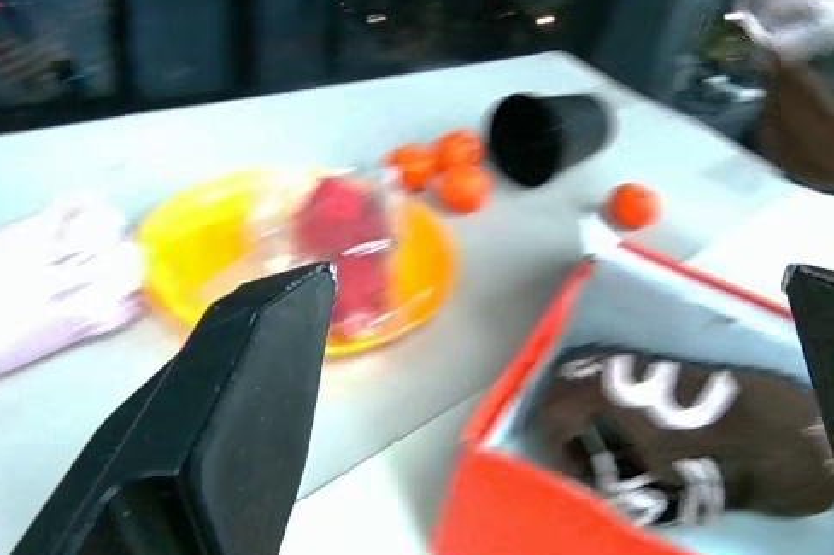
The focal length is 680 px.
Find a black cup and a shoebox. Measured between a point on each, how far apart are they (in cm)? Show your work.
Black cup: pixel (539, 137), depth: about 61.4 cm
Shoebox: pixel (528, 530), depth: about 25.9 cm
Gap in the image plane: about 21.4 cm
Depth gap = 61.4 - 25.9 = 35.5 cm
Straight-line distance = sqrt(gap in the image plane^2 + depth gap^2) = sqrt(21.4^2 + 35.5^2) = 41.5 cm
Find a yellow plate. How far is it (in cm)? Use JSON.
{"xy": [193, 239], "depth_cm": 41.5}
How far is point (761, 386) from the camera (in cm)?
33.2
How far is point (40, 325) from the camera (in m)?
0.316
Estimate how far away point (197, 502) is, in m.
0.061
